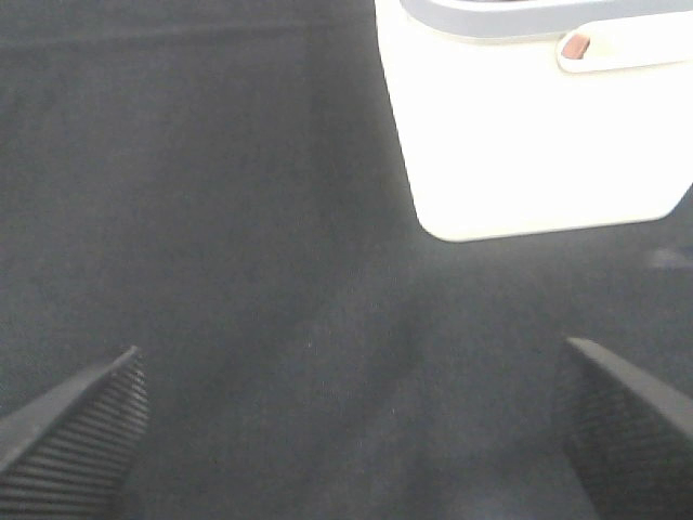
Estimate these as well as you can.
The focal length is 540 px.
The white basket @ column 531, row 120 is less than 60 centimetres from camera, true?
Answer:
yep
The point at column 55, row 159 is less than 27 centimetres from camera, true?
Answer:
nope
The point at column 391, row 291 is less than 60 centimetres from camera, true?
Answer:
yep
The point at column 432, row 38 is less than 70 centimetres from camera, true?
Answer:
yep
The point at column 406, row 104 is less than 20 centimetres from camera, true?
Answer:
nope
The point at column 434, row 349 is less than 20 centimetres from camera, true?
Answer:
nope
